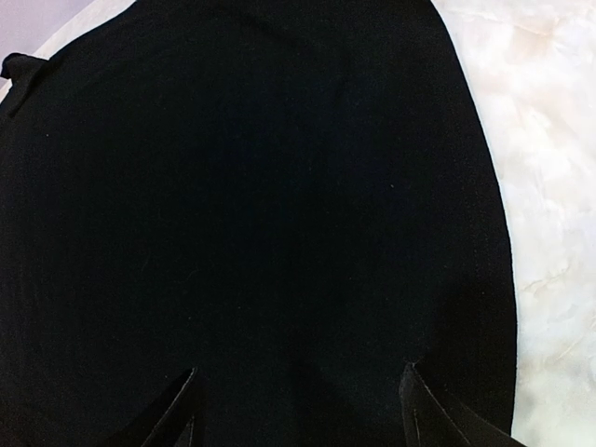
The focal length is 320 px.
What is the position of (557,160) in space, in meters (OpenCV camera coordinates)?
(0.139, -0.033, 0.130)

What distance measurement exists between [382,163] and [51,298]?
28.6 cm

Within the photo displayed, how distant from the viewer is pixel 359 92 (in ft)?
0.546

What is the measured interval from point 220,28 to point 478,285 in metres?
0.245

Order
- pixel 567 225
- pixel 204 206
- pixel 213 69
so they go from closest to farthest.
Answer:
pixel 567 225 < pixel 204 206 < pixel 213 69

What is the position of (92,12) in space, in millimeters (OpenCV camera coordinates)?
(-293, -297, 315)

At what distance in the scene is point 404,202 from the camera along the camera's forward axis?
0.149 meters

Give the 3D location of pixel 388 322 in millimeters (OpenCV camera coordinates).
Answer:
(42, 47, 141)

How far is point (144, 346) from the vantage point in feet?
0.581

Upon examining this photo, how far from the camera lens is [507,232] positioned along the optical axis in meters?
0.132

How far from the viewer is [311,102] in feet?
0.570

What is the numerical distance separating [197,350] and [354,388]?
0.090m

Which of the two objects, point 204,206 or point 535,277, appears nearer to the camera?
point 535,277

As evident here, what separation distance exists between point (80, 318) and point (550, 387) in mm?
312

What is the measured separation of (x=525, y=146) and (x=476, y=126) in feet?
0.100

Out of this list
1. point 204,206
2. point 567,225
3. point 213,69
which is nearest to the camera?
point 567,225

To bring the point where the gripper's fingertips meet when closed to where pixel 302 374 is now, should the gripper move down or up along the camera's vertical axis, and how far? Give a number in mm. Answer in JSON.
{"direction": "down", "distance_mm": 24}

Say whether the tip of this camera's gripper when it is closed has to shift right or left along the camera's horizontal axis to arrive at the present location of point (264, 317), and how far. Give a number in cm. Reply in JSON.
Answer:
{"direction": "left", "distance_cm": 1.9}

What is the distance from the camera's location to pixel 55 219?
9.09 inches

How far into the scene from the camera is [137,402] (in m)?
0.172

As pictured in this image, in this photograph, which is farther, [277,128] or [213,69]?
[213,69]

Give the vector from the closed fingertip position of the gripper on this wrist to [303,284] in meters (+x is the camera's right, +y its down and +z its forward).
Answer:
(0.001, -0.022, 0.063)

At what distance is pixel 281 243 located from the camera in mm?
163

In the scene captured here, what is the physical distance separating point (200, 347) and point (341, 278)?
9.0 centimetres

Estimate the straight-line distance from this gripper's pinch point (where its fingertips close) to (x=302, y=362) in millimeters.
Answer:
58

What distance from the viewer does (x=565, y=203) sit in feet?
0.411
